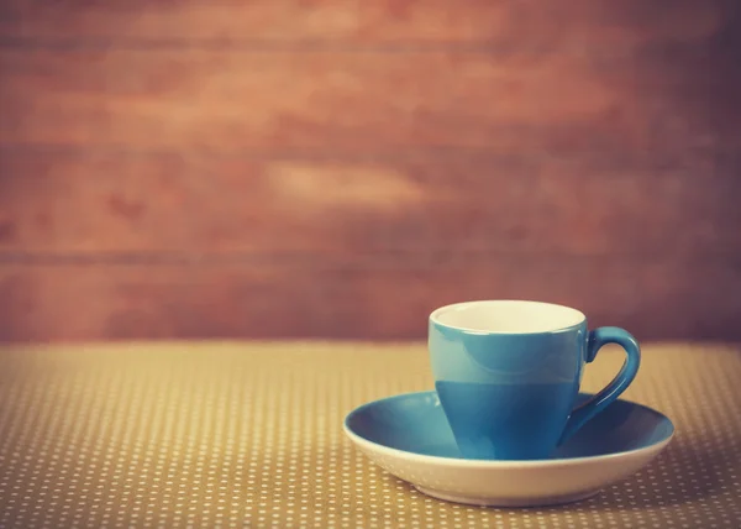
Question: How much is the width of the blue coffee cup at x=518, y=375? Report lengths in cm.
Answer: 7.9 cm

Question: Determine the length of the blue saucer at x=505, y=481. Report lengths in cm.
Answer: 11.5 cm

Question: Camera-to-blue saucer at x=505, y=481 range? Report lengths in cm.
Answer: 60.1 cm

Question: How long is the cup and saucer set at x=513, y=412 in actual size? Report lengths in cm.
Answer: 12.7 cm

